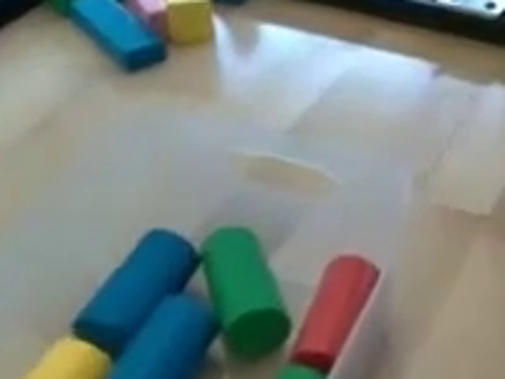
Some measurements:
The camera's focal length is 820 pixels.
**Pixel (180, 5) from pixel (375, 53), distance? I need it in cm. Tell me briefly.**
roughly 13.7cm

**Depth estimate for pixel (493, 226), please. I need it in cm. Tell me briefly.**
Somewhere near 44.1cm.

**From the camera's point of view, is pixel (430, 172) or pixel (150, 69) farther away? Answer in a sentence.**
Pixel (150, 69) is farther.

